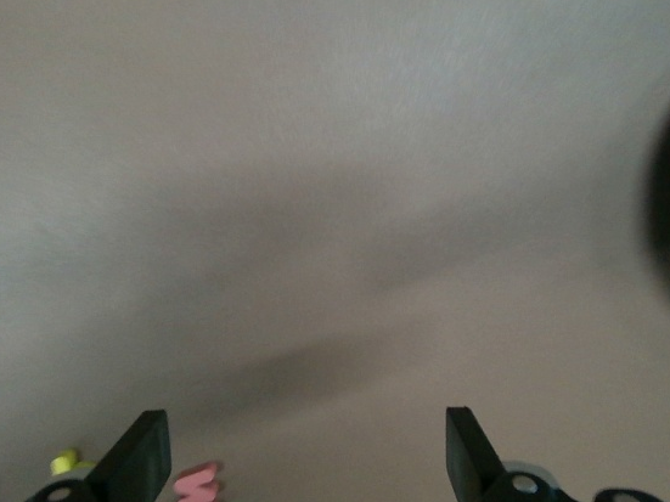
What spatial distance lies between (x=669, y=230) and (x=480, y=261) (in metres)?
0.106

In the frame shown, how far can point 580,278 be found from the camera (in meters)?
0.264

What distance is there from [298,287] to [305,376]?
0.178ft

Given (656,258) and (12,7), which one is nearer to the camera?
(12,7)

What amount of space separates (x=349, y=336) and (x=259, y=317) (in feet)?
0.172

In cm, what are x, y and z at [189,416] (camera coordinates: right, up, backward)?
(-8.7, -9.9, -28.2)

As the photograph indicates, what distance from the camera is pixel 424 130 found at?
24.6 centimetres

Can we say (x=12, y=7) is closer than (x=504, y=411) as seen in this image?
Yes

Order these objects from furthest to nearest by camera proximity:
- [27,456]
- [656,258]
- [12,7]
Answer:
[27,456]
[656,258]
[12,7]

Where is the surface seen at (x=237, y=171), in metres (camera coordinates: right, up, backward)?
(-0.052, 0.042, -0.250)

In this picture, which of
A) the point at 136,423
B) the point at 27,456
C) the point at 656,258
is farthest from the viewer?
the point at 27,456

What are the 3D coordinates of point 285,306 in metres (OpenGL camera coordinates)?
(-0.028, -0.032, -0.267)

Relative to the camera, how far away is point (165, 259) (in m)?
0.261

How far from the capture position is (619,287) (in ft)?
0.870

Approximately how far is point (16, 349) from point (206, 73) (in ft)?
0.629

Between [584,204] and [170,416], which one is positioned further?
[170,416]

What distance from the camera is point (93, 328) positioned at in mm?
269

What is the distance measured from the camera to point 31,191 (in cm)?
25.2

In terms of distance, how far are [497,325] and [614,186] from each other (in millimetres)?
99

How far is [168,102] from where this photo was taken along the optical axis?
242mm

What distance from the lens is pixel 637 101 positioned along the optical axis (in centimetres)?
24.3

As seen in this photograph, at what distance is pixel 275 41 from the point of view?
0.236 meters

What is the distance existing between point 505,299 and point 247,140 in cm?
16.8
